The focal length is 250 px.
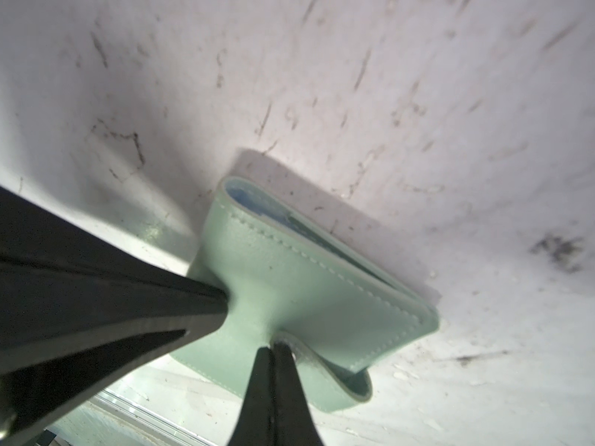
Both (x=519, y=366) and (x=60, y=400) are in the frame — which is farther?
(x=519, y=366)

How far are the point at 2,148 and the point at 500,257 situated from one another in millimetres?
193

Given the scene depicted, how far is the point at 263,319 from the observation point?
10.0 centimetres

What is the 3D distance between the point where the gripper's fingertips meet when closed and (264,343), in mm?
13

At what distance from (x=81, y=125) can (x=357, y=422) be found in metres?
0.184

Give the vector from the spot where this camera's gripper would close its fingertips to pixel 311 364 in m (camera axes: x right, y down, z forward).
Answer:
(0.014, 0.003, 0.005)

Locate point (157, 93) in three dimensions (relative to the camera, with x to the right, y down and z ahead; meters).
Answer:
(-0.042, -0.036, 0.070)

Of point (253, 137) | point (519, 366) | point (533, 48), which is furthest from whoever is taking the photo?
point (519, 366)

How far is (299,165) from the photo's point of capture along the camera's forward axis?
0.240ft

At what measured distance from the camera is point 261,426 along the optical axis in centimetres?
6.1

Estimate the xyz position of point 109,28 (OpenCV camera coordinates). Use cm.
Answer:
(-5.2, -5.1, 6.4)

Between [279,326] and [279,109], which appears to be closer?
[279,109]

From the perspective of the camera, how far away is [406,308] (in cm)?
7.9

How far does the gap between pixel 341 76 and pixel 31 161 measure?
5.22 inches

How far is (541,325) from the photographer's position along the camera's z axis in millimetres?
84

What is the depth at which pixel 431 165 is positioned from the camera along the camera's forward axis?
6.6 centimetres

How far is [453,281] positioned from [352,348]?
0.040m

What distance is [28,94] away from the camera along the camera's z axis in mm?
81

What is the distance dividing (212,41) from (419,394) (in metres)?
0.146

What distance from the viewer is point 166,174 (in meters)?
0.085

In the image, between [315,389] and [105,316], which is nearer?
[105,316]

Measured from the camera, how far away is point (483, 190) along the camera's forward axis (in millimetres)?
67

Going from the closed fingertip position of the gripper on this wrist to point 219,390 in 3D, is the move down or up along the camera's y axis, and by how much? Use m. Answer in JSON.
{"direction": "down", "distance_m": 0.059}

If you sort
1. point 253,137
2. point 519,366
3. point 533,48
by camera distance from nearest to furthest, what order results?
point 533,48 → point 253,137 → point 519,366

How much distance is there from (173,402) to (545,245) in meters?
0.257

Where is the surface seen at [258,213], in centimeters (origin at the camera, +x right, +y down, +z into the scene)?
(-1.3, -0.3, 7.8)

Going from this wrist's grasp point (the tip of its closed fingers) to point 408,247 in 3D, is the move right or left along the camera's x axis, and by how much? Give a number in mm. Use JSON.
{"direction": "right", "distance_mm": 42}
